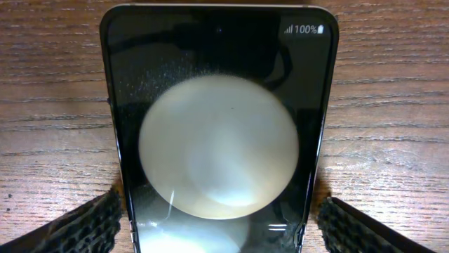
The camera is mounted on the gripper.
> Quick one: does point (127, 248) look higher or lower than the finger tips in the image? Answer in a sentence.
Point (127, 248) is lower in the image.
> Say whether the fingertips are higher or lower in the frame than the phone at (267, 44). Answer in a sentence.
The fingertips are lower in the frame.
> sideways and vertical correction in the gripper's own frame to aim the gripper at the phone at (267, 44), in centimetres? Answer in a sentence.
Move the gripper 1.4 centimeters right and 6.4 centimeters up.
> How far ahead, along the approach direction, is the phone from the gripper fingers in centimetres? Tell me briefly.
Something like 0.5 centimeters.
